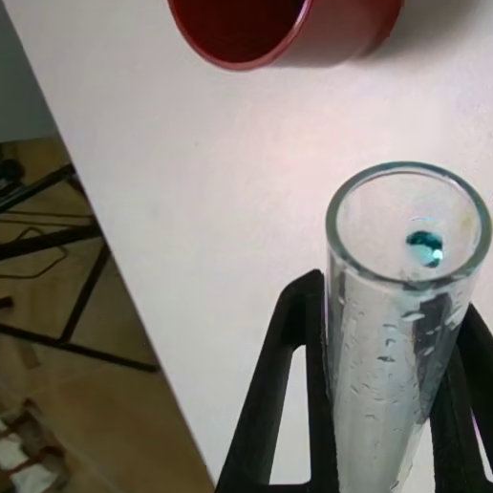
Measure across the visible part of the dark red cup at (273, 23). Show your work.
Physical size: about 10.4 cm
Opposite edges: (177, 23), (394, 23)
Size in the image = 394 - 177 = 217 px
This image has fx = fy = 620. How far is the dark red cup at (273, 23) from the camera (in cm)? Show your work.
Distance = focal length * physical size / size in the image = 620 * 10.4 / 217 = 29.7 cm
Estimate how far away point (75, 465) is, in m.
2.180
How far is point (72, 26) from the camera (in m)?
0.437
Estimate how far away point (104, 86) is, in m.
0.438
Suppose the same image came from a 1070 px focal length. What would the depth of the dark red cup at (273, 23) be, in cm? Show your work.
Distance = focal length * physical size / size in the image = 1070 * 10.4 / 217 = 51.3 cm
